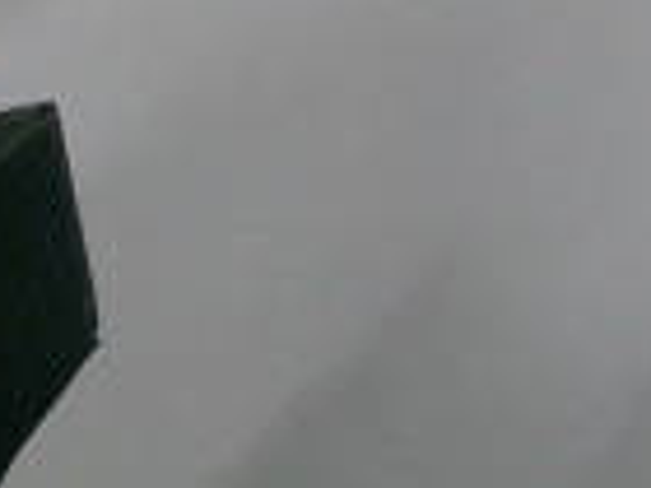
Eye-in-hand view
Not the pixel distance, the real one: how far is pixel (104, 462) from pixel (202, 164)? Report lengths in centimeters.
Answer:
It comes to 4.3 cm.
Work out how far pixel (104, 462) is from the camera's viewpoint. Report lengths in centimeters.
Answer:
Around 13.7 cm.
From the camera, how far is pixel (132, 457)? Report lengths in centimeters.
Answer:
The camera is 13.6 cm from pixel (132, 457).
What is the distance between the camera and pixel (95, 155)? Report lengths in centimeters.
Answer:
Depth: 15.7 cm.
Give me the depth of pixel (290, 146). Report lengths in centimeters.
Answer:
Depth: 15.0 cm.
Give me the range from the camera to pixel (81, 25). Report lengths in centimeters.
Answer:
Looks like 16.8 cm.
